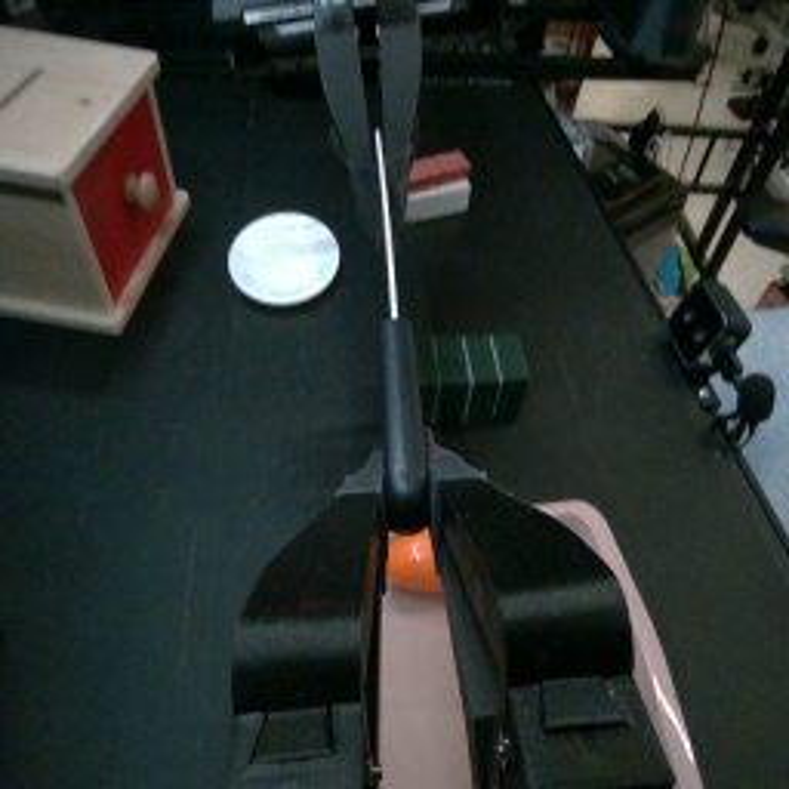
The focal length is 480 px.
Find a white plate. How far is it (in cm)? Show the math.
Position in the image: (278, 260)
Opposite edges: (229, 258), (337, 258)
Span in pixels = 337 − 229 = 108 px
True span ≈ 9.6 cm
Distance from the camera = focal length × true span / span in pixels = 480 × 9.6 / 108 = 42.7 cm
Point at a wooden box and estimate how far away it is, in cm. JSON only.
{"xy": [90, 204], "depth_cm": 33.8}
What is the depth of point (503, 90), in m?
0.654
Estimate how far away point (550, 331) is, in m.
0.420
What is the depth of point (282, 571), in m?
0.085
